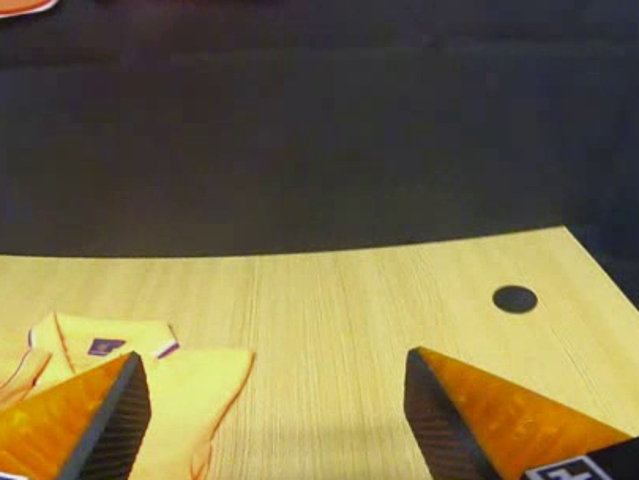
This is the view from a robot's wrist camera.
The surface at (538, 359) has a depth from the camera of 47.1 centimeters.
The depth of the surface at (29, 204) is 61.5 centimeters.
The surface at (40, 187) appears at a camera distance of 59.5 centimeters.
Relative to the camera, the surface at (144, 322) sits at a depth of 53.7 centimeters.
